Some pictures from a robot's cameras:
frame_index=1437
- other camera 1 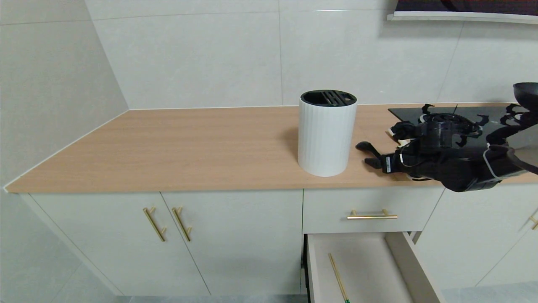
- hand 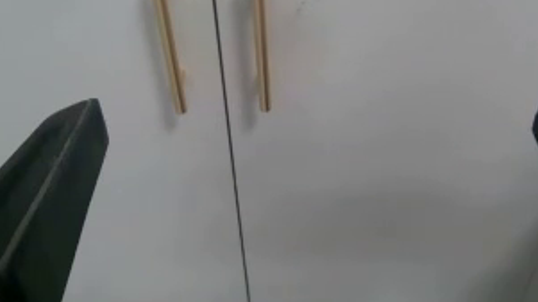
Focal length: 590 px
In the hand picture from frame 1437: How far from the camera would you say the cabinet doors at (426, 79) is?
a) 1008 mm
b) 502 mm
b) 502 mm
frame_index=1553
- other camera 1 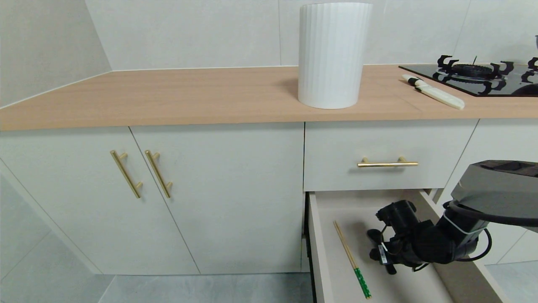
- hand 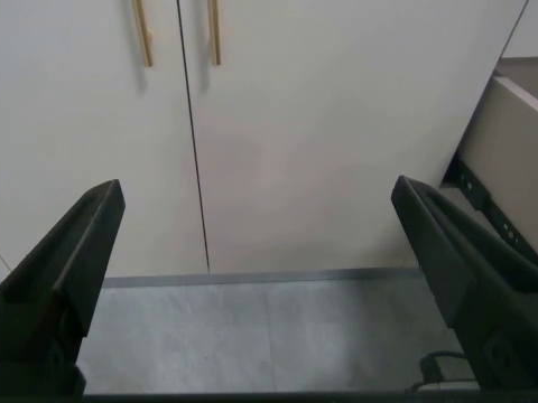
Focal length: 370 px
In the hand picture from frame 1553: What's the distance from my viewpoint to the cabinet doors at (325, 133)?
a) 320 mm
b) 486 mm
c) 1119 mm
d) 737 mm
b) 486 mm
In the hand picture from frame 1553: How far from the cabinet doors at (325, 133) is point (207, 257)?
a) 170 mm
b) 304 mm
b) 304 mm
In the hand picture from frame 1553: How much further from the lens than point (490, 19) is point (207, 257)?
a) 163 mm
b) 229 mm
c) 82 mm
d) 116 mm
b) 229 mm
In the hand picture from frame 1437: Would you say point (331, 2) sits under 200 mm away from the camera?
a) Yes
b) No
b) No
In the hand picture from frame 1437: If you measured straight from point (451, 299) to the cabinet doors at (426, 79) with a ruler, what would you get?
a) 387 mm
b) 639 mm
a) 387 mm
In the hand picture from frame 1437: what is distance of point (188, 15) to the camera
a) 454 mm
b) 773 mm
a) 454 mm
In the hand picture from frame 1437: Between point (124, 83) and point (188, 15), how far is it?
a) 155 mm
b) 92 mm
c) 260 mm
b) 92 mm
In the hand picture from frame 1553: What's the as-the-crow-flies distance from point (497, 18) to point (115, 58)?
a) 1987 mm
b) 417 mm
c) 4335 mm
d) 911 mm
b) 417 mm
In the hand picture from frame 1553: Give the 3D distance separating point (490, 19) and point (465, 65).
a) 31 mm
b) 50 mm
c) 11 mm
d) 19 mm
b) 50 mm
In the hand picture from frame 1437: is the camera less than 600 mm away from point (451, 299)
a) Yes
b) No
b) No
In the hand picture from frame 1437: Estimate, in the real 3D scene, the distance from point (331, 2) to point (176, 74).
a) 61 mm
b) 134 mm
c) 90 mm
b) 134 mm
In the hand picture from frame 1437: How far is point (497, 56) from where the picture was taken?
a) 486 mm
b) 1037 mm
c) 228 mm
a) 486 mm
